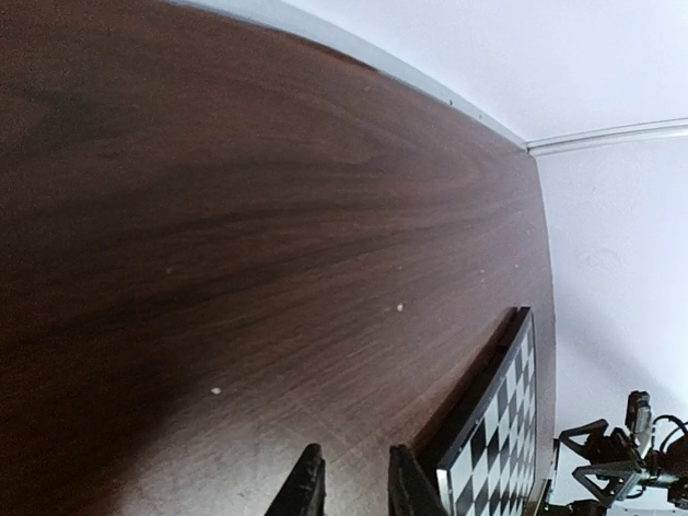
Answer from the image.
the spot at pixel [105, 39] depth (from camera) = 8.1 cm
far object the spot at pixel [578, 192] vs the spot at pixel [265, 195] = The spot at pixel [578, 192]
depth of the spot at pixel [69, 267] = 7.4 cm
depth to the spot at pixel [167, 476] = 8.5 cm
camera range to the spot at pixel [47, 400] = 6.5 cm
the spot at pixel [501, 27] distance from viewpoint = 20.1 cm
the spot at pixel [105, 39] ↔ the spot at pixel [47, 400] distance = 10.0 cm
